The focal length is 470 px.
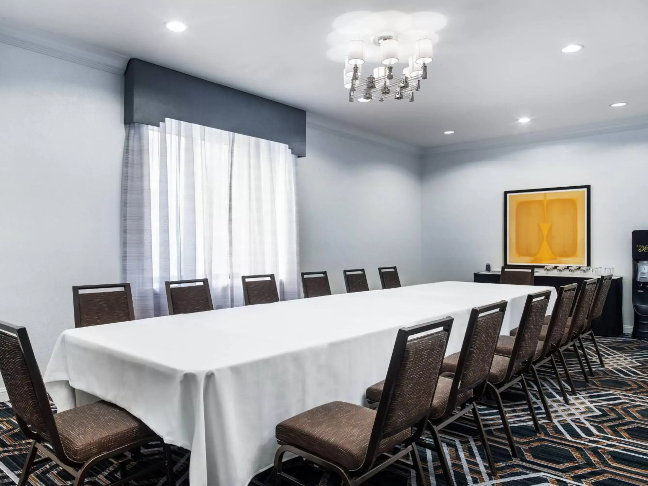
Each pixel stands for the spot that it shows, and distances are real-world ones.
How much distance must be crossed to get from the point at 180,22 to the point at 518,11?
2438mm

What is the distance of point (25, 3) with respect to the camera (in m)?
3.18

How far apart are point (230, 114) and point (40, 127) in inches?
73.0

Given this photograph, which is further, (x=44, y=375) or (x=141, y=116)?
(x=141, y=116)

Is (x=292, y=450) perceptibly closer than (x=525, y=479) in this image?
Yes

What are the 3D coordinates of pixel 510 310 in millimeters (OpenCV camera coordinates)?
(1609, 587, 4126)

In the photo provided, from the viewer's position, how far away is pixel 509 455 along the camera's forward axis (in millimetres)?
2700

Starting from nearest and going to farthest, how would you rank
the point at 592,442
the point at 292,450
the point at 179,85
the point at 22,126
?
1. the point at 292,450
2. the point at 592,442
3. the point at 22,126
4. the point at 179,85

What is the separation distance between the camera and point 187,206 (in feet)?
15.0

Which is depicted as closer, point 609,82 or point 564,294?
point 564,294

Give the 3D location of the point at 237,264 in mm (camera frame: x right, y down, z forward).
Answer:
(-927, 232, 5048)

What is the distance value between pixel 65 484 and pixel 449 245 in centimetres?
689

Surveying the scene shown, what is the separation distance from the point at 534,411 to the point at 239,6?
3.32m

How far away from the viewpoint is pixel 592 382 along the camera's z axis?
414 centimetres

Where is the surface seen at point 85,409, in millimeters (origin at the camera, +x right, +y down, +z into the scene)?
(-1054, 735, 2048)

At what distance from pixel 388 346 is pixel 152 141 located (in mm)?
3032

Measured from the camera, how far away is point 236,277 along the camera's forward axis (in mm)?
5024

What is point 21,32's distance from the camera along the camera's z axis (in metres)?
3.56

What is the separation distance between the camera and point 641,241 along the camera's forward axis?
6.10 meters

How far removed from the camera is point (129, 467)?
2471mm

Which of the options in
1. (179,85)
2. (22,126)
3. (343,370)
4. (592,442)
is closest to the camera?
(343,370)

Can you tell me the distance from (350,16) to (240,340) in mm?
2464

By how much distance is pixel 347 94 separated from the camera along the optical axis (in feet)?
17.2
